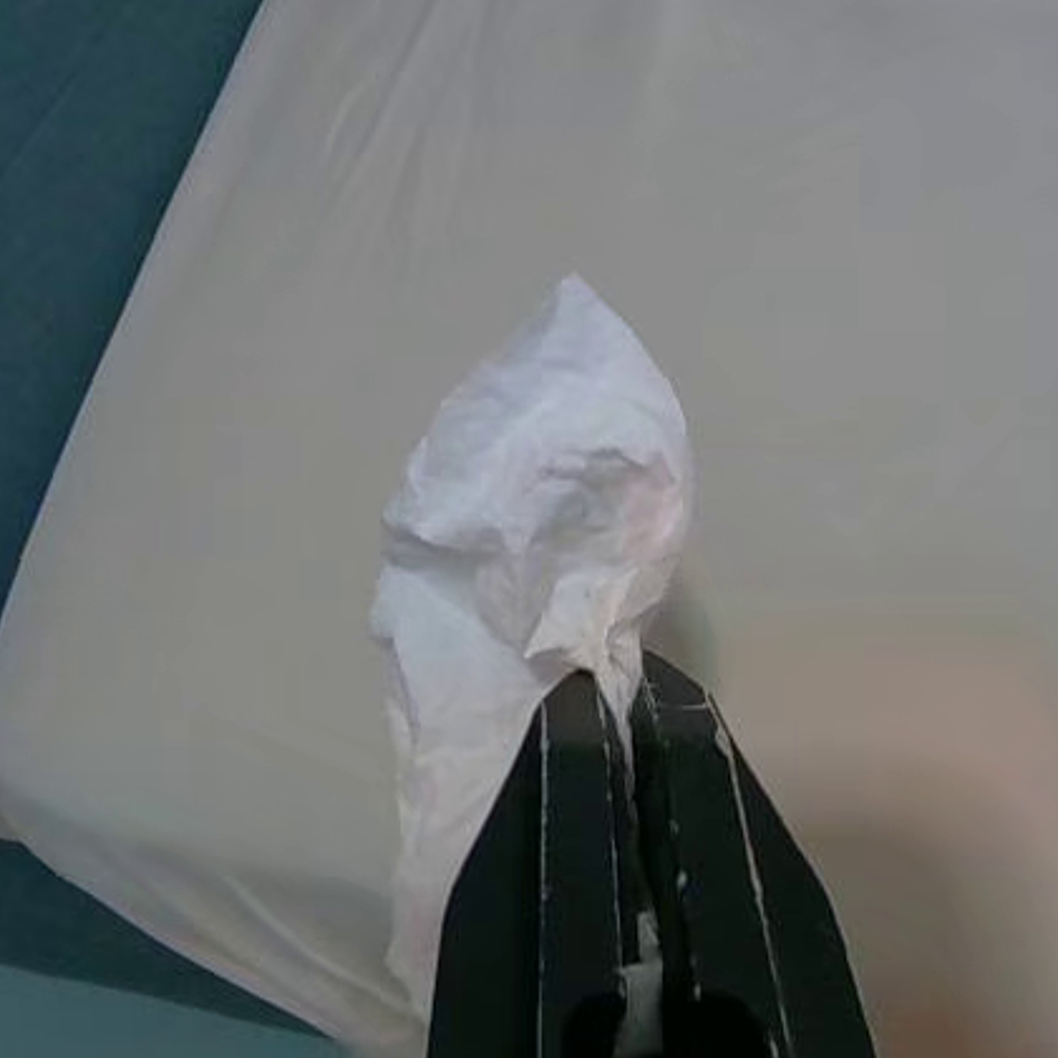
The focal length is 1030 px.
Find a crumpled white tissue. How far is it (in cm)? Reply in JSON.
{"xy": [530, 520], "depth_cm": 11.6}
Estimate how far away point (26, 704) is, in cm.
27.8
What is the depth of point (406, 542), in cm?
12.5
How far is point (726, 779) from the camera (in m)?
0.084
